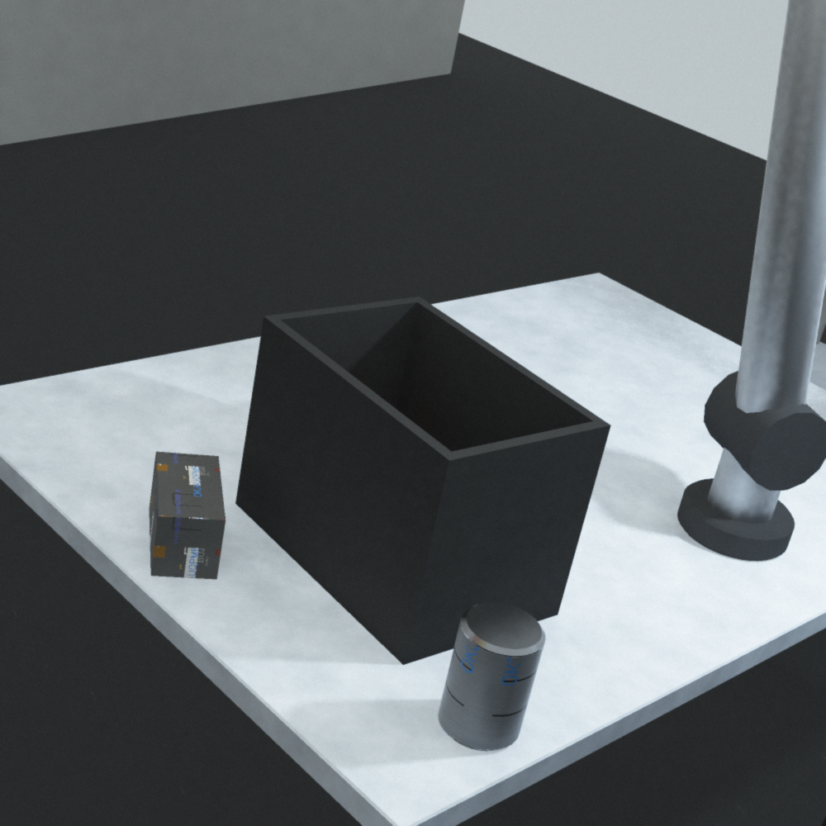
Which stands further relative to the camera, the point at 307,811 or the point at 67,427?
the point at 307,811

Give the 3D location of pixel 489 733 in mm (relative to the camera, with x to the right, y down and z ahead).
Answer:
(65, 274, 1227)

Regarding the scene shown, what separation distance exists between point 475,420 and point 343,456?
190 millimetres

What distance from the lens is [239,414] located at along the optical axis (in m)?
1.705

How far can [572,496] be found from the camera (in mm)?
1368

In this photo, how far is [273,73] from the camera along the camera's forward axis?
5.432 m

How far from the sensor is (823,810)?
235.4 cm

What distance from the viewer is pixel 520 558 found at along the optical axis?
1364 millimetres

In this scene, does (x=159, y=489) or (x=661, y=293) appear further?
(x=661, y=293)

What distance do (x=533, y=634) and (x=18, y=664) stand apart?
1.332m

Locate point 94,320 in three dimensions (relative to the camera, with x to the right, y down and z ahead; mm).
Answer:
(-775, -224, 3486)

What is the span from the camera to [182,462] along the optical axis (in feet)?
4.735

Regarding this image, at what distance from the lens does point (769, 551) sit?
161.6 centimetres

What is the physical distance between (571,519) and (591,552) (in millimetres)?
198

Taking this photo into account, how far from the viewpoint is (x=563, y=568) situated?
1.417 meters

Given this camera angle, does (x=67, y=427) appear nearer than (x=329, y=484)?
No

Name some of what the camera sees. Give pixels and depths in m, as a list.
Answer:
- box (186,516): 1.355 m

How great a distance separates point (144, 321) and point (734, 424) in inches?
87.09
